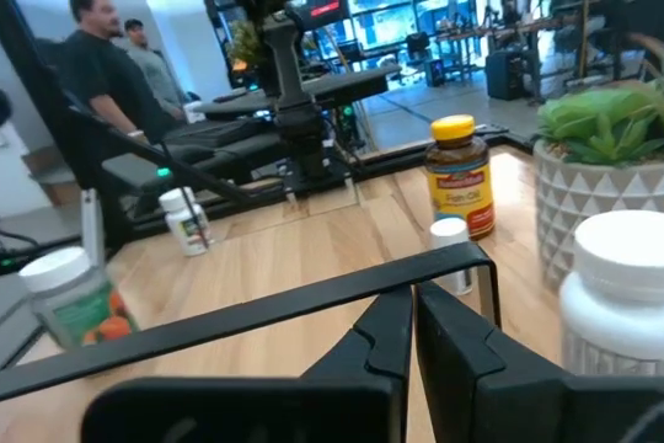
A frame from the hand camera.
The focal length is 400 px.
**Question:** Pushing the white cap near (641,247) from its left side in the image, would it travel toward the middle or the edge of the photo?
**Answer:** the edge

**Question:** If the potted green plant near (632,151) and the white-capped medicine bottle near (638,309) swapped places, would the potted green plant look smaller to the camera afterward?
**Answer:** no

**Question:** To tap the potted green plant on the edge nearest to the gripper, which edge should the gripper aim for, left or right as seen by the camera?
**Answer:** left

**Question:** If the photo were mistakenly rotated 180 degrees and then flipped left-to-right, which side of centre would the white cap near (641,247) be on, right or left?
**Answer:** right

